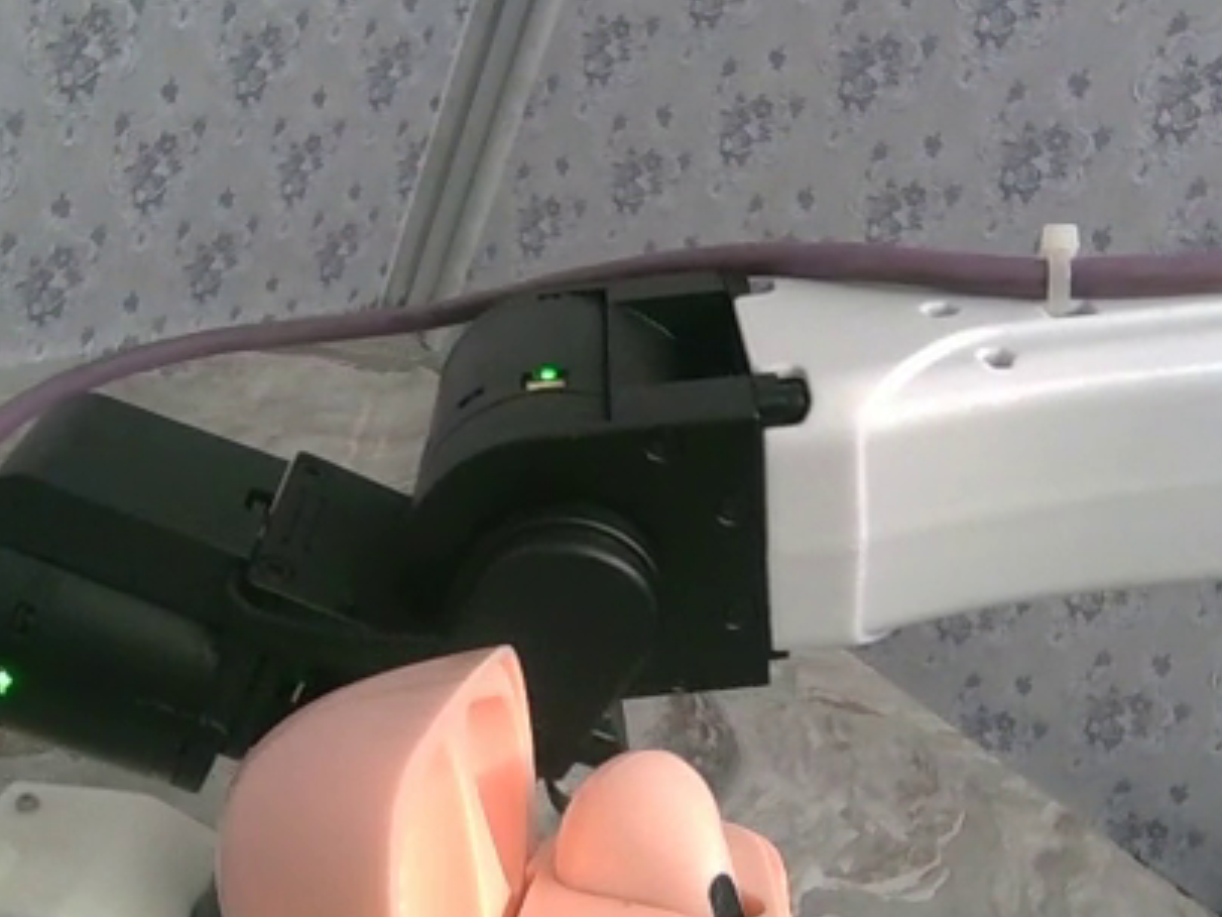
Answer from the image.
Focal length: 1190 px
Along the camera's left-right direction, which way would the pale pink earbud near (642, 833) have to move to get farther from the lid: right or left? -> right
Gust hitting the lid on its centre-facing side: would it move left or right in the photo? -> left
